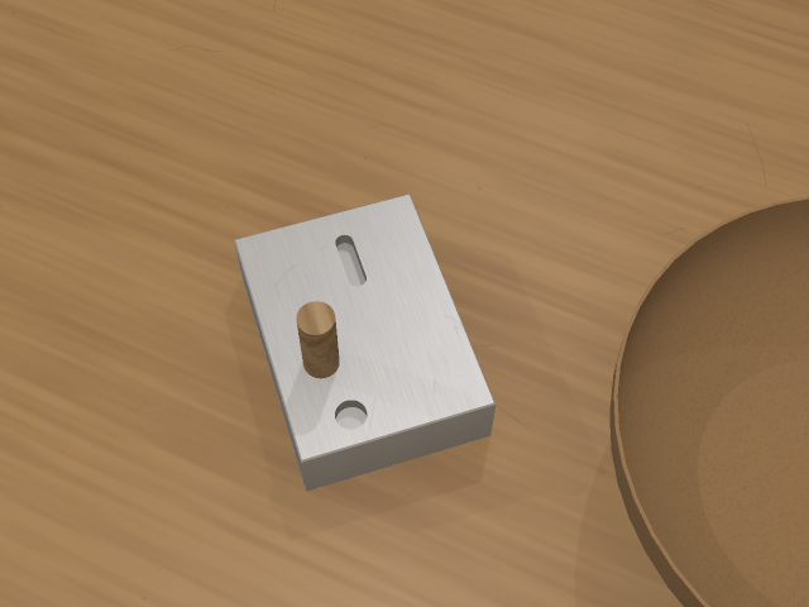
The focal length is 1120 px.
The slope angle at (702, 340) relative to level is 38°.
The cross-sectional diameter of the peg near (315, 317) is 1 cm.
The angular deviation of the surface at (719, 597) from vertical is 53°.
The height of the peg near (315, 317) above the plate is 3 cm.
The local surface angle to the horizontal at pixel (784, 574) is 0°.
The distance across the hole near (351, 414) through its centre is 1 cm.
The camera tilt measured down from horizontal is 59°.
